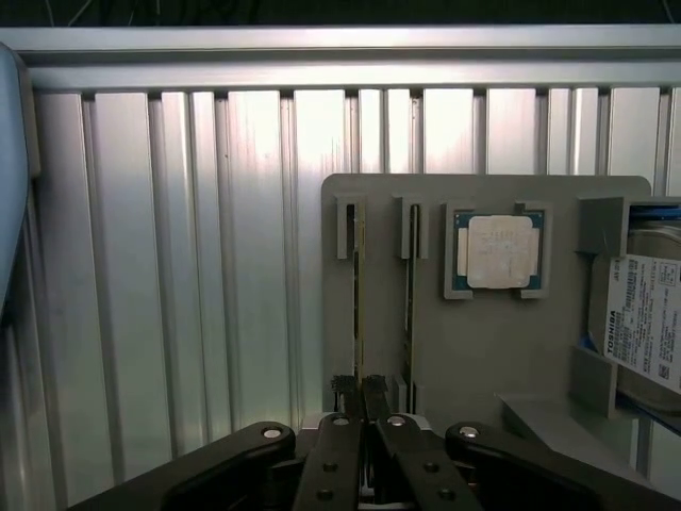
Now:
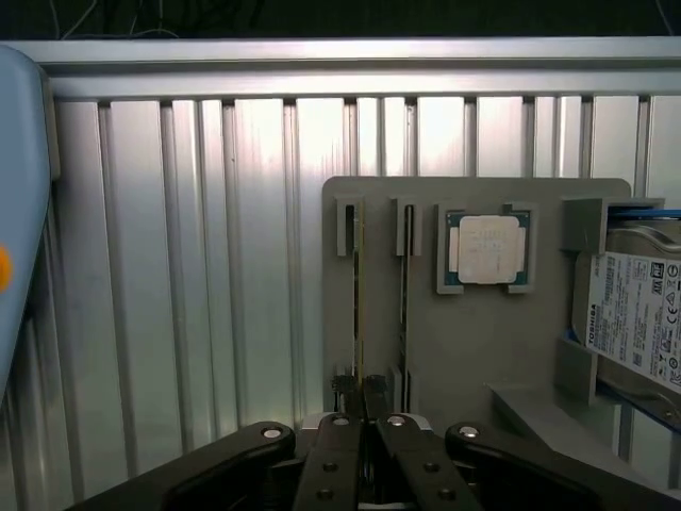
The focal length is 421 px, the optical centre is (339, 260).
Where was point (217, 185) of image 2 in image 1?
[209, 183]
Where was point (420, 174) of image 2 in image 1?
[426, 171]
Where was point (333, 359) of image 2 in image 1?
[333, 364]
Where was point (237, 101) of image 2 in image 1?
[231, 93]
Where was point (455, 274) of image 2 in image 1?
[464, 278]
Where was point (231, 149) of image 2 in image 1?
[224, 144]
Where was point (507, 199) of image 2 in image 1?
[519, 198]
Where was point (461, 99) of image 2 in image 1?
[470, 91]
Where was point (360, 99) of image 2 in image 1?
[362, 91]
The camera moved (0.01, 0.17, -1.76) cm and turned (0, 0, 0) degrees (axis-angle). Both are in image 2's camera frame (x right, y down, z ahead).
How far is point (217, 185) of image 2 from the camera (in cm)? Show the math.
Same point in image 1: (209, 183)
Lens distortion: small
Corrected for the turn = (209, 183) rotated by (0, 0, 0) degrees = (209, 183)
Shift in x = 209 − 217 = -8 px, too small to triangulate
Depth ≈ 27.7 cm
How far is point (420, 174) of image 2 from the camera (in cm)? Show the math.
Same point in image 1: (426, 171)
Lens distortion: small
Corrected for the turn = (426, 171) rotated by (0, 0, 0) degrees = (426, 171)
Shift in x = 426 − 420 = 6 px, too small to triangulate
Depth ≈ 27.8 cm
